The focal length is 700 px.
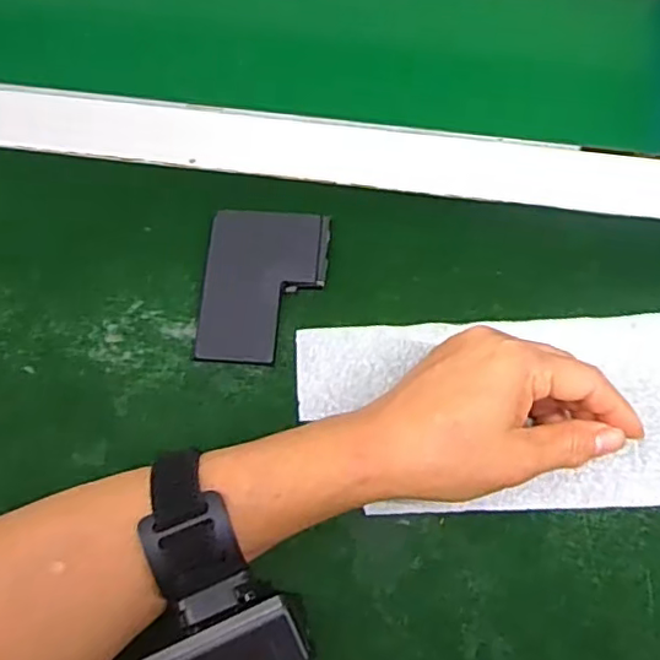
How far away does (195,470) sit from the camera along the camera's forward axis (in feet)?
0.97

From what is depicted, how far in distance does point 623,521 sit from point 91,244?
31.6 centimetres

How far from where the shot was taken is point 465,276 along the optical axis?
0.39 meters

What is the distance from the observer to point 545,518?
1.123ft

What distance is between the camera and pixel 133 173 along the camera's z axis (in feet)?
1.35

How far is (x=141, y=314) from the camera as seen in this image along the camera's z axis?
0.38m

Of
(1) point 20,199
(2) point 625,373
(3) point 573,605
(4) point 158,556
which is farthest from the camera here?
(1) point 20,199

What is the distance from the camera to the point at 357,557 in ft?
1.09

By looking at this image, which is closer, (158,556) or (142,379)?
(158,556)

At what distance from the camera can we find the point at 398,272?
0.39 meters

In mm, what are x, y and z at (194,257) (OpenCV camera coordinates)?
(-75, -41, 388)

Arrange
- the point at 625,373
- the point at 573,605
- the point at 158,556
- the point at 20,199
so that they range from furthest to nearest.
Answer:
the point at 20,199 > the point at 625,373 > the point at 573,605 > the point at 158,556

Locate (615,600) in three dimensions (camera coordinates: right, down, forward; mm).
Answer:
(135, 128, 330)

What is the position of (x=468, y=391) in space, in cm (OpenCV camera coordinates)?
(5.8, 2.6, 29.6)

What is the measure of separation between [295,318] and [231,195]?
0.278 feet

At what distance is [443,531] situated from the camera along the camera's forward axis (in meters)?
0.34

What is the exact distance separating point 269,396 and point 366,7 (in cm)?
31.1

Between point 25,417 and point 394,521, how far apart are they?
0.643 feet

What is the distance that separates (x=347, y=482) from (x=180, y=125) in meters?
0.25

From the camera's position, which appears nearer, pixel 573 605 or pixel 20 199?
pixel 573 605

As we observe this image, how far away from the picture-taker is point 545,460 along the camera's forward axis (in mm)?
306

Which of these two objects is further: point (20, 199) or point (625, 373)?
point (20, 199)

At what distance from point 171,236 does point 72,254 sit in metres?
0.06
